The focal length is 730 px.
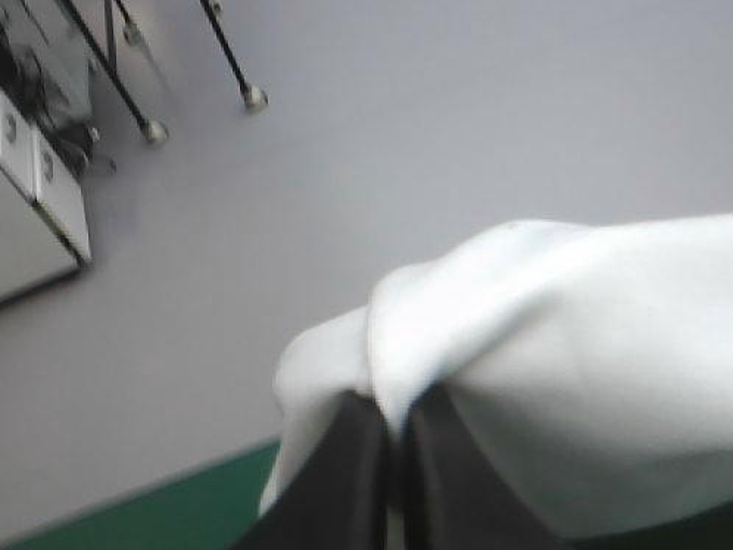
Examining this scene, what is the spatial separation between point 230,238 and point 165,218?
0.226m

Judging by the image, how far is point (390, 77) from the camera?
199.3 cm

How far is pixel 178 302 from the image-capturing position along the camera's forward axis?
1.630 m

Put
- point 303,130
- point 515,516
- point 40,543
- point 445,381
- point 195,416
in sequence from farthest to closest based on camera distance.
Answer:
point 303,130 > point 195,416 > point 40,543 > point 445,381 > point 515,516

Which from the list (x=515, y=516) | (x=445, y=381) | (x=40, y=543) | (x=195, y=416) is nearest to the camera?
(x=515, y=516)

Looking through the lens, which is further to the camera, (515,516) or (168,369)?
(168,369)

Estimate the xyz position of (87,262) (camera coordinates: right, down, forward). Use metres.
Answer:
(-0.672, -0.032, 1.797)

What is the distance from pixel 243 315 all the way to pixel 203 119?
0.826 m

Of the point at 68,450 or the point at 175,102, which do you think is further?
the point at 175,102

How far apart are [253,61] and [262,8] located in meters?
0.344

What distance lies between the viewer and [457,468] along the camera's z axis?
89 mm

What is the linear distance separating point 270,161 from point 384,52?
0.501m

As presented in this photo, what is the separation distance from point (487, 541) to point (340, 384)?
4.7cm

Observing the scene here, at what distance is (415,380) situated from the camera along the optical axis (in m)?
0.110

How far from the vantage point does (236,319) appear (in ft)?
5.074

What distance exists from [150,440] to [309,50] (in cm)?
131.8

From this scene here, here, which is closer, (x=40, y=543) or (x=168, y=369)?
(x=40, y=543)

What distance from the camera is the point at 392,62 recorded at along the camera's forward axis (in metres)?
2.043

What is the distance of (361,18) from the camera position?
2264 mm

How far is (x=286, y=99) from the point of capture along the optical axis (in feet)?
6.806

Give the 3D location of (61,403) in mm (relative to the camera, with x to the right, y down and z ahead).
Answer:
(-613, 258, 1516)

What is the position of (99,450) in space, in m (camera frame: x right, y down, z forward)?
(-0.498, 0.328, 1.409)

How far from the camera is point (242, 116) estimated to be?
2085mm
